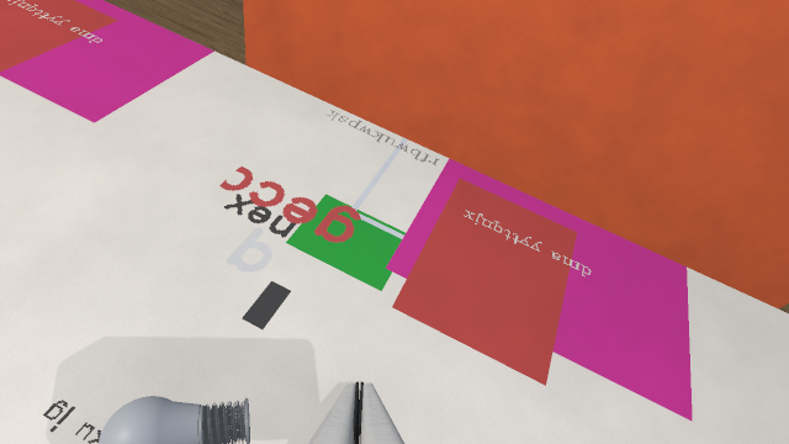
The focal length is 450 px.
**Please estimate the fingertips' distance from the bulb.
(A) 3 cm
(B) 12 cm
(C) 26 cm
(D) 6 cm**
D

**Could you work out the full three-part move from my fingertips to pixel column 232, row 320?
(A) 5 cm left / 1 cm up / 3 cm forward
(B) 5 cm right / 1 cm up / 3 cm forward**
A

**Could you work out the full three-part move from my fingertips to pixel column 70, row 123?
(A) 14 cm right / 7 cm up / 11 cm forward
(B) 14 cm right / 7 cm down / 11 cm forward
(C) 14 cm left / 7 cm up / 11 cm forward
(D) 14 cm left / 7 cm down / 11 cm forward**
C

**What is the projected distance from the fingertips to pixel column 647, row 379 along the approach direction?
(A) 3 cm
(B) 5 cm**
A

